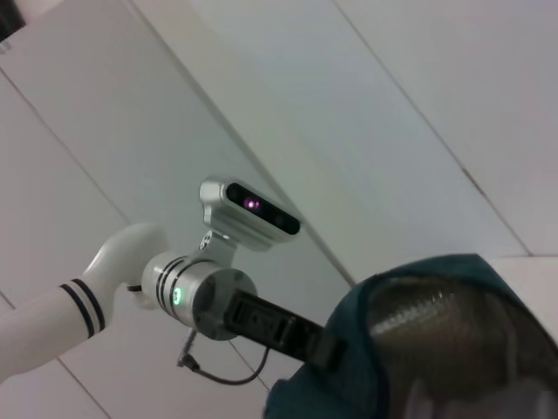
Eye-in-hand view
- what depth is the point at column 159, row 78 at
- 124.7cm
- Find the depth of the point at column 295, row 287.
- 133.8cm
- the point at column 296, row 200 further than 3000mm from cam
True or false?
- false
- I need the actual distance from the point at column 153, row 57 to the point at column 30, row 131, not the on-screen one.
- 32.5cm
